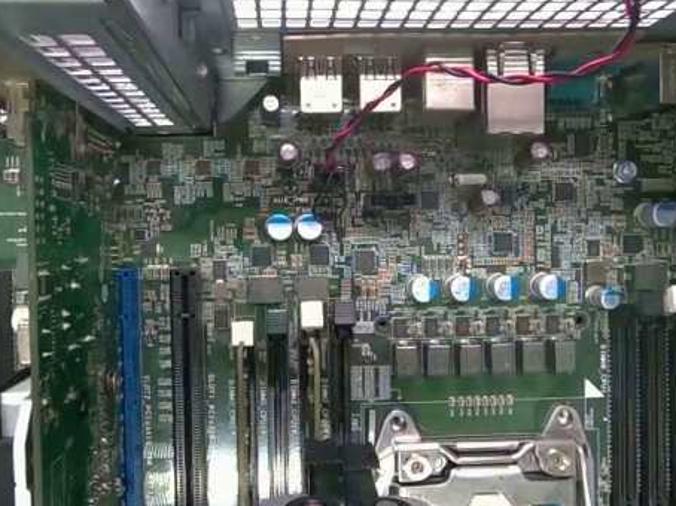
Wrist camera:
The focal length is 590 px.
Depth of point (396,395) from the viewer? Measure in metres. 0.197m.
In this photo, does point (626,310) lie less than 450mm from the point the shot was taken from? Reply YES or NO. YES
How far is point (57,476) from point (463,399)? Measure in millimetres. The distance is about 126mm.
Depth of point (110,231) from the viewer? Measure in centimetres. It's about 16.7cm away.
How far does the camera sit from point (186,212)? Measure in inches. Close to 7.4in.
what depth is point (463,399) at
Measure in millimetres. Looks like 199mm.
